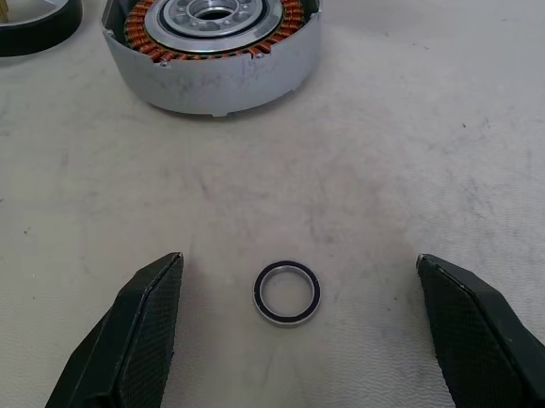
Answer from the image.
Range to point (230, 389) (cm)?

9.2 centimeters

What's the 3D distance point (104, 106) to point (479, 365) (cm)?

15.7 centimeters

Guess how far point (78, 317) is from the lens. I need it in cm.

10.2 centimeters

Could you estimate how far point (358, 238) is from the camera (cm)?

11.8 centimeters

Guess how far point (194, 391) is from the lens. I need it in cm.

9.2 centimeters

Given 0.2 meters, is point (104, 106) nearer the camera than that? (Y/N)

Y

